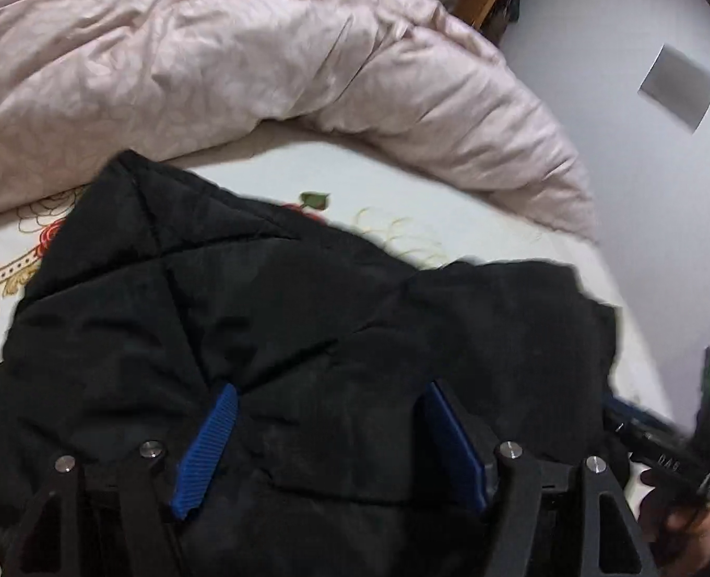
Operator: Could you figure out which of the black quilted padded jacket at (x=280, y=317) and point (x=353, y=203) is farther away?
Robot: point (x=353, y=203)
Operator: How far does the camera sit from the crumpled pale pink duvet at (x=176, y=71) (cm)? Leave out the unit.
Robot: 22.3
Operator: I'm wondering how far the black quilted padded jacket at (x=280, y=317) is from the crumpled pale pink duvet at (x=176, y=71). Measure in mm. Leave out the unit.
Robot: 278
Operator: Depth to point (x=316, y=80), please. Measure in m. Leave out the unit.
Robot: 0.376
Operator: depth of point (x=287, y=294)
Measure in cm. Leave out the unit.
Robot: 14.2
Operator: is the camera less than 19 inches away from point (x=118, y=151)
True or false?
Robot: True
